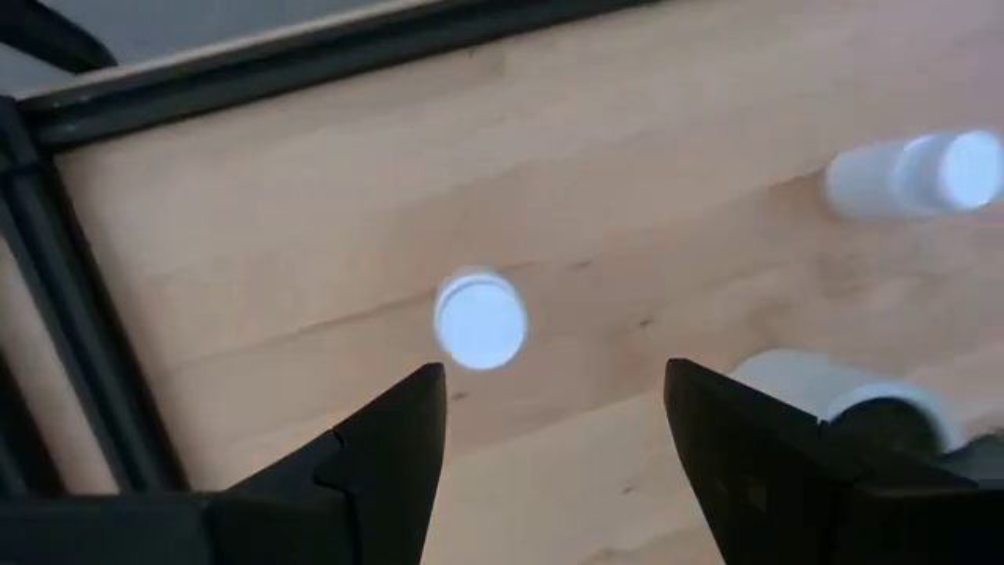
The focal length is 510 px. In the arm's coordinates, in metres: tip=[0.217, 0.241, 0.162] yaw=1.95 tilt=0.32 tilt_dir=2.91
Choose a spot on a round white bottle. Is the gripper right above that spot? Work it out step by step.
Round white bottle: at (929, 174)
Spot straight below the gripper: (486, 312)
Offset right in the image ~ 0.217 m
Offset up in the image ~ 0.060 m
Image right, in the arm's axes = (cos(yaw), sin(yaw)) = (cos(1.95), sin(1.95)) = (-0.370, 0.929)
Image up, in the arm's axes = (-sin(yaw), cos(yaw)) = (-0.929, -0.370)
Move = offset right * image right + offset up * image up = 0.217 * (-0.370, 0.929) + 0.060 * (-0.929, -0.370) = (-0.136, 0.179) m
New position = tip + move = (0.217, 0.241) + (-0.136, 0.179) = (0.081, 0.420) m
Distance to move = sqrt((-0.136)**2 + 0.179**2) = 0.225 m
Lined up (within 0.02 m)? 0.225 >= 0.02, so no
